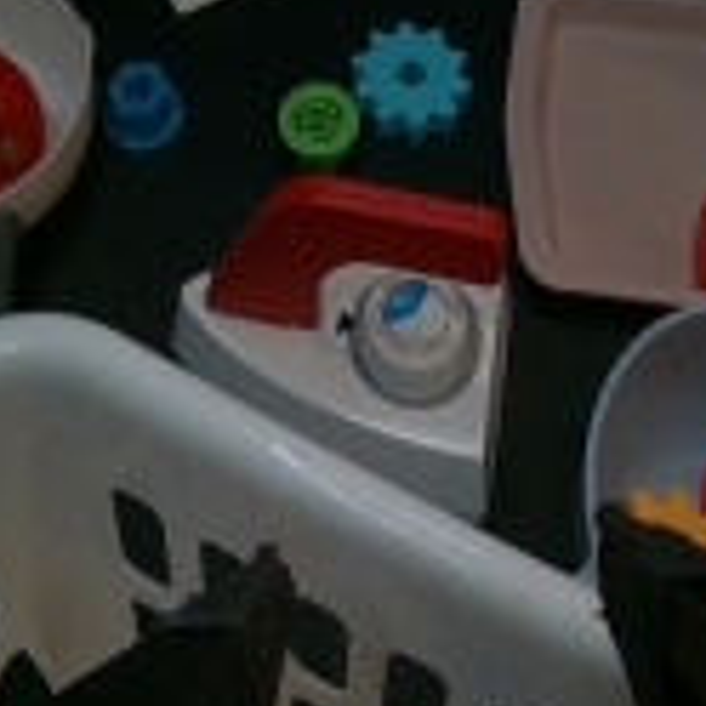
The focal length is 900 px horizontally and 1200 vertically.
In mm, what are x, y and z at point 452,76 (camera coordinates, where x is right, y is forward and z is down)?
(43, 381, -87)

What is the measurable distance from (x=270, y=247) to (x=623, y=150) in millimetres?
167

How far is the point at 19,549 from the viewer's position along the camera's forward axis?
221 mm

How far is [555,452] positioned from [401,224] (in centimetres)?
8.7

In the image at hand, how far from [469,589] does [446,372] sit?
0.387ft

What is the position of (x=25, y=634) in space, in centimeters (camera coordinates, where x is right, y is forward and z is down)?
(-8.3, 23.2, 5.4)

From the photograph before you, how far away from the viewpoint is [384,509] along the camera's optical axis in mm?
175

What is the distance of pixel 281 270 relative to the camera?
0.286 meters

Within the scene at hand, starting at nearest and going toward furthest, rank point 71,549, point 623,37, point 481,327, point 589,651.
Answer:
1. point 589,651
2. point 71,549
3. point 481,327
4. point 623,37

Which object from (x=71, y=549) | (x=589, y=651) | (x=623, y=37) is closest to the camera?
(x=589, y=651)

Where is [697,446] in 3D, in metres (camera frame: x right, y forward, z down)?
(0.114, 0.287, 0.023)

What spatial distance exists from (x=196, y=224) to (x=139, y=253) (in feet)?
0.074

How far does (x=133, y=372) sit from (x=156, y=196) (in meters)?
0.178

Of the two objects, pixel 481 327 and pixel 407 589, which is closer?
pixel 407 589

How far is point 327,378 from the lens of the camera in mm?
288

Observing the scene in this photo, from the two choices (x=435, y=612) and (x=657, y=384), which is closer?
(x=435, y=612)

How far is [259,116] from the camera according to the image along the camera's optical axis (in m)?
0.378

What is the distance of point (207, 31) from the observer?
403 millimetres

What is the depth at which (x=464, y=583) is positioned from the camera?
0.170 m

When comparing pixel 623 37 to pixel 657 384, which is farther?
pixel 623 37

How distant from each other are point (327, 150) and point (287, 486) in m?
0.193

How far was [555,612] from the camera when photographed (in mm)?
165

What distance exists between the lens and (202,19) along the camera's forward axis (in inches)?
16.00
